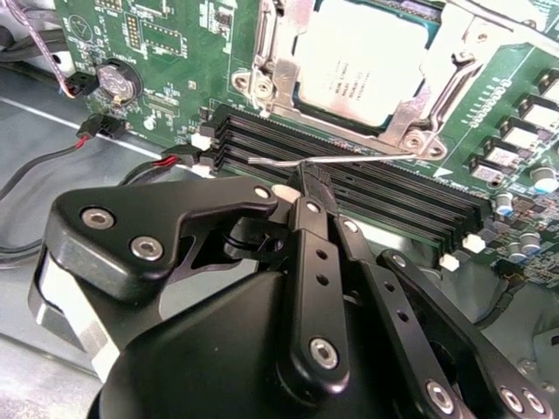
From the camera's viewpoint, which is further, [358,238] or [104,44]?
[104,44]

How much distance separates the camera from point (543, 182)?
141 mm

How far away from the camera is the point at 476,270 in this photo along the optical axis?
7.90 inches

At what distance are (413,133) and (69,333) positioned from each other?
0.455 ft

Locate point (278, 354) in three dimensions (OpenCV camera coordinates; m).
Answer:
(0.000, 0.029, 0.067)

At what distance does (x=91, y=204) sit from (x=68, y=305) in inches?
0.87

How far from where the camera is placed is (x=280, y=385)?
6.3cm

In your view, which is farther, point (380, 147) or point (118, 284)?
point (380, 147)

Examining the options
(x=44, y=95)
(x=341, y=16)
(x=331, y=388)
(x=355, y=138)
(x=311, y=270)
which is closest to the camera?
(x=331, y=388)

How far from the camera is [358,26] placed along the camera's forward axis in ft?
0.394

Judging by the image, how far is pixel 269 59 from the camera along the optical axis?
14.2 cm

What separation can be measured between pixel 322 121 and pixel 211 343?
0.117 meters

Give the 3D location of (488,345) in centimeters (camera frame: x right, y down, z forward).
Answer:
(5.6, 3.7, 9.2)

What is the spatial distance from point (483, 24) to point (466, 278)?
0.139m

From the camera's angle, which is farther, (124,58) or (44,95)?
(44,95)

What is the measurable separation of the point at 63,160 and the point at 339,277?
0.600ft

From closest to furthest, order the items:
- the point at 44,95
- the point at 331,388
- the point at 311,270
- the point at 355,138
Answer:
1. the point at 331,388
2. the point at 311,270
3. the point at 355,138
4. the point at 44,95

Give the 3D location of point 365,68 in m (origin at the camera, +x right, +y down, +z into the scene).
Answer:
(0.033, -0.053, 0.130)

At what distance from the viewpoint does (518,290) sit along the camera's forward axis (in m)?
0.180

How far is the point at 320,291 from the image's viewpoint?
0.081m

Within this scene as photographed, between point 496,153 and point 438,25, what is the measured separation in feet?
0.190

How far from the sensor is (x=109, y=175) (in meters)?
0.198

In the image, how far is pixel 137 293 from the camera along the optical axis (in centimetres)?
7.1
